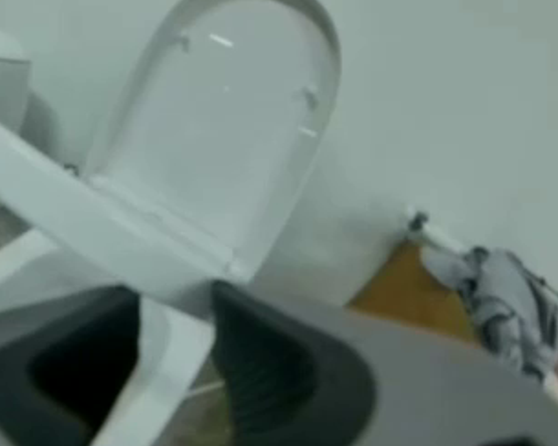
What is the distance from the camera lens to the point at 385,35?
557 millimetres

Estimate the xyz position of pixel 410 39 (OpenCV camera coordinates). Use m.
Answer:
(0.330, -0.384, 0.556)

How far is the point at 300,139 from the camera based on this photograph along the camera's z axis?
47.6cm

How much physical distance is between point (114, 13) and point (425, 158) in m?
0.93

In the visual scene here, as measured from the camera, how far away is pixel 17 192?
3.13 inches

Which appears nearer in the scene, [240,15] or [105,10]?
[240,15]

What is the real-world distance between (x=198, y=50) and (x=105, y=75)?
44.2 centimetres

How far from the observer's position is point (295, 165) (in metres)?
0.48

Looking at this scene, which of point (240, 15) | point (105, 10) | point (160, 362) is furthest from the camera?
point (105, 10)

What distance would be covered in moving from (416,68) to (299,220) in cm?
46.9

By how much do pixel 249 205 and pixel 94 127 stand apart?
0.62m

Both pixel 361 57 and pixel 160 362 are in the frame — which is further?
pixel 361 57

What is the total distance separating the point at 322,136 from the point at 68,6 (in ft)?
2.94

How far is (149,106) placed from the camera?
1.482 feet

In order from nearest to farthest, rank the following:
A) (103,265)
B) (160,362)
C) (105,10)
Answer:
(103,265) < (160,362) < (105,10)

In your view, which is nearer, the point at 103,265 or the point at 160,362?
the point at 103,265

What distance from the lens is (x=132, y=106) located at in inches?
17.57

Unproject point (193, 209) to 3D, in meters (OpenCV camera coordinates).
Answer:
(-0.162, -0.023, 0.518)

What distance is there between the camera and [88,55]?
0.60 m

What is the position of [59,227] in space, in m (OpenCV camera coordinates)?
(-0.087, 0.007, 0.090)

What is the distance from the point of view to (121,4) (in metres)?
0.53

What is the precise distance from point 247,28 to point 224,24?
4.5 cm

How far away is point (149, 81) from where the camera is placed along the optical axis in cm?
43.3
